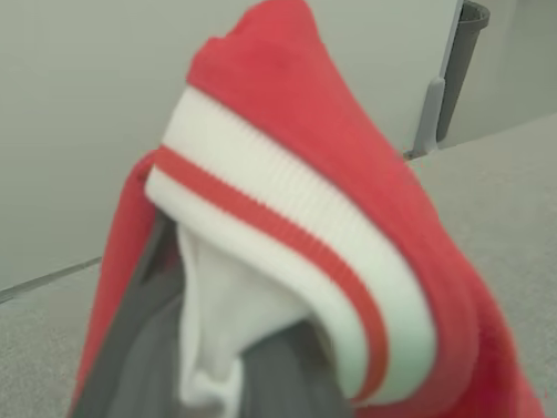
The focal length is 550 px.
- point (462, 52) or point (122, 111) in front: point (122, 111)
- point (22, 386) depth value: 30.9 centimetres
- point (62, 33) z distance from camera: 60.2 centimetres
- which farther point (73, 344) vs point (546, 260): point (546, 260)
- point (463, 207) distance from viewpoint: 49.1 centimetres
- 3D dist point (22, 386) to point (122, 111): 46.7 centimetres
